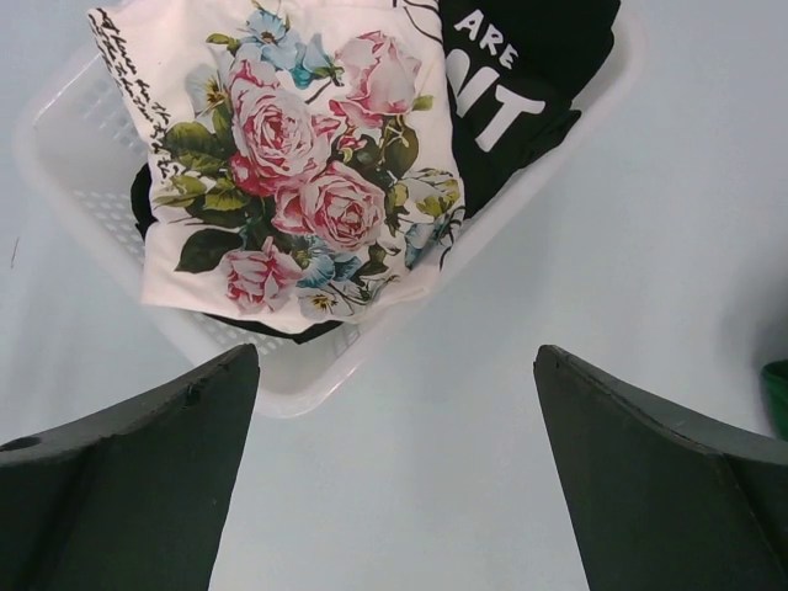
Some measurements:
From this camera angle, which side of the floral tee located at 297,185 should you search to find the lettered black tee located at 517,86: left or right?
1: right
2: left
1
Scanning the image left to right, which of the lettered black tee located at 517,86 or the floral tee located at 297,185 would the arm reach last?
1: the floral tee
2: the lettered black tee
2
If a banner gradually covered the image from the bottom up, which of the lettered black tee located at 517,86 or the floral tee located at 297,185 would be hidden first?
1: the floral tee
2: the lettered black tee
1
